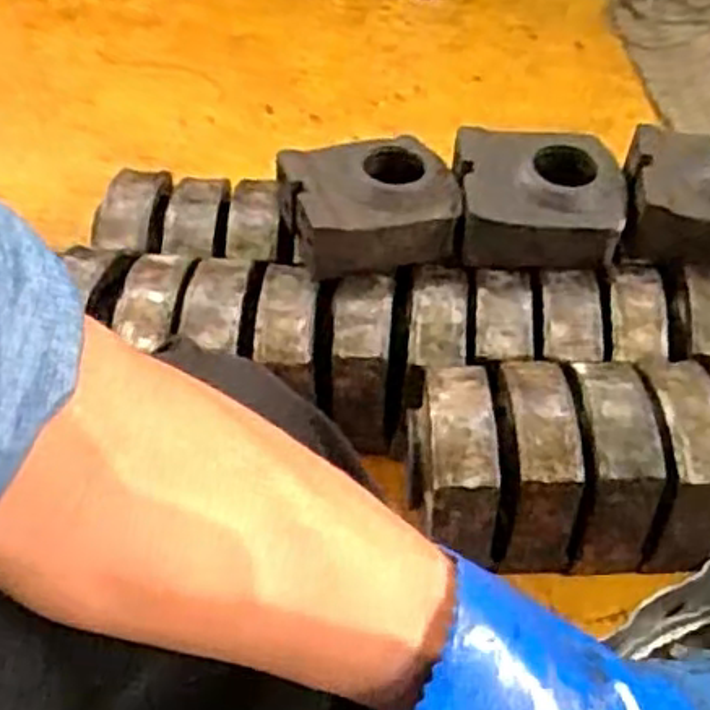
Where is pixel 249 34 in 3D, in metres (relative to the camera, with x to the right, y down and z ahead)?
(-0.204, -0.624, 1.879)

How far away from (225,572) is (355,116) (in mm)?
1439

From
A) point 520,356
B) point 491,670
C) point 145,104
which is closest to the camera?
point 491,670

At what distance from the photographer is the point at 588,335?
998 mm

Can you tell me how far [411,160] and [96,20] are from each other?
1176 mm

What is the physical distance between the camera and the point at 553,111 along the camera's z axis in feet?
5.664

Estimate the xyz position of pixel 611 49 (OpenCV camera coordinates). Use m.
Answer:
(0.495, -0.586, 1.807)

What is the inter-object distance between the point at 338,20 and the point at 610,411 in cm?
130.3

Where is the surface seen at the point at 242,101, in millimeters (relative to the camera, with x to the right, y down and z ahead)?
(-197, -449, 1701)

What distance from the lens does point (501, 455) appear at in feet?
2.927

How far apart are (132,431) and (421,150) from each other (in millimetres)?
846

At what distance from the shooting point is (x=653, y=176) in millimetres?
1061

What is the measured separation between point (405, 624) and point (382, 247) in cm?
75.1

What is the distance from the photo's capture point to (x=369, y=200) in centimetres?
104.0

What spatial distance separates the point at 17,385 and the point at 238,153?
1.418 meters

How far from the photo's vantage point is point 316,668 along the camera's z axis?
322mm

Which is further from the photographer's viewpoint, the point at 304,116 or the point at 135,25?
the point at 135,25

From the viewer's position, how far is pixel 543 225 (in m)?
1.025

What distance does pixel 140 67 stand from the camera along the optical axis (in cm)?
175.7

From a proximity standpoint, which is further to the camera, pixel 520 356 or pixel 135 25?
pixel 135 25

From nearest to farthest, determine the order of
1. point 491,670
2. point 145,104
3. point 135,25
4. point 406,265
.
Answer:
1. point 491,670
2. point 406,265
3. point 145,104
4. point 135,25

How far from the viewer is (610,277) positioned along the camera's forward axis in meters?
1.068

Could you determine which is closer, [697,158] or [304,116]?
[697,158]
